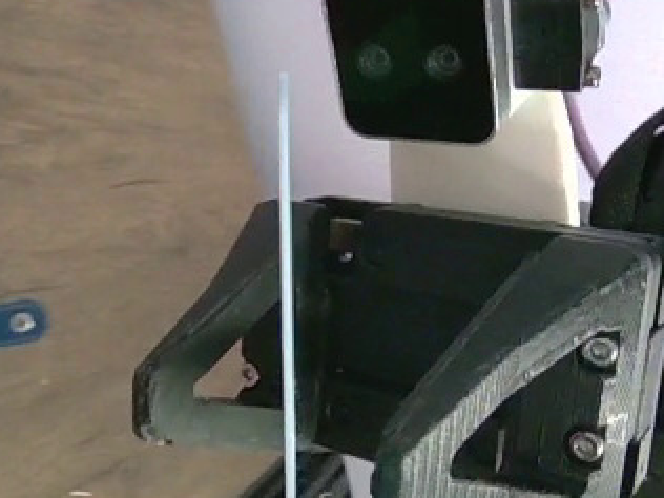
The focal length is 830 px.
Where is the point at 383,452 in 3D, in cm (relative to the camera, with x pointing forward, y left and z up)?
(13.5, -0.8, -3.3)

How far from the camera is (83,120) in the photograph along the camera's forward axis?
53.9cm

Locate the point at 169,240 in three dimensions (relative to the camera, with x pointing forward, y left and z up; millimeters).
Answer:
(612, 122, 6)

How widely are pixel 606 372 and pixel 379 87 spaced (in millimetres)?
84

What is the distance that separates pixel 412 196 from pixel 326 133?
1.932 ft

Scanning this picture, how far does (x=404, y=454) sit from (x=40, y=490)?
0.359 metres

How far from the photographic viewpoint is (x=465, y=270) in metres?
0.203

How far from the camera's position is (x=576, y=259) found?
6.79 inches

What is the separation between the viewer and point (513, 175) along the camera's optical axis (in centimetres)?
21.2

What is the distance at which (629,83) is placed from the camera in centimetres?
71.8

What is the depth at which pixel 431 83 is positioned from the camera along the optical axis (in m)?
0.195

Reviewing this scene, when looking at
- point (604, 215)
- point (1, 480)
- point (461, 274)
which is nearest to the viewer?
point (461, 274)

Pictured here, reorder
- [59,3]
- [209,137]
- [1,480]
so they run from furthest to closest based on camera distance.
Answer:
[209,137]
[59,3]
[1,480]

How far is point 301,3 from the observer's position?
2.635 ft

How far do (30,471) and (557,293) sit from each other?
352 millimetres

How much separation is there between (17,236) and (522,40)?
34.9cm

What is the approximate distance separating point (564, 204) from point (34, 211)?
0.352 m

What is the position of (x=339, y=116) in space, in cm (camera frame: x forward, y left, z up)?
(80.3, -0.6, 12.8)

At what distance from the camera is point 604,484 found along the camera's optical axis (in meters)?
0.178

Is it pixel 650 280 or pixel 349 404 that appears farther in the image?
pixel 349 404

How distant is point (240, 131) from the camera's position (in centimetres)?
77.4

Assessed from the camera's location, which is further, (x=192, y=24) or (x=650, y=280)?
(x=192, y=24)

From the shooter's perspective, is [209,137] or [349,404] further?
[209,137]
